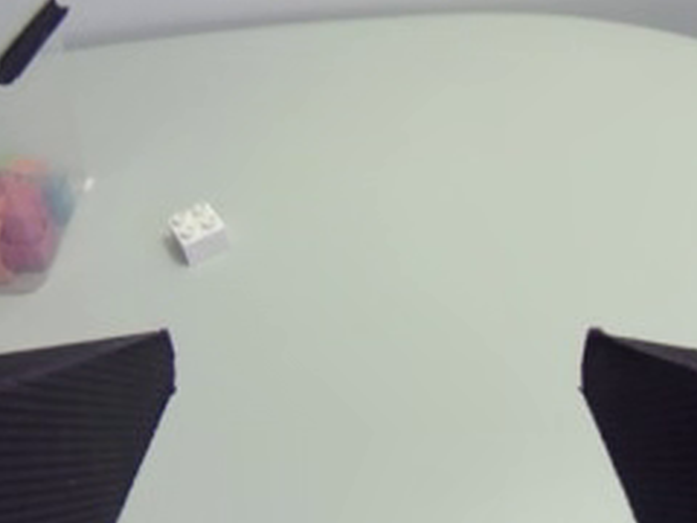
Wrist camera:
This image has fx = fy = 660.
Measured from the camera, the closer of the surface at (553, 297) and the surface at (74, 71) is the surface at (553, 297).
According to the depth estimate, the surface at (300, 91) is 0.587 m from the camera.
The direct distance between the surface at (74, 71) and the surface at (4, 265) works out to 0.343 m.
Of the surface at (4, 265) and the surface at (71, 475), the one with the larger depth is the surface at (4, 265).
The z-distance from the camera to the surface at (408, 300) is 0.401 m.
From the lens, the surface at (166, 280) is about 0.430 m away.
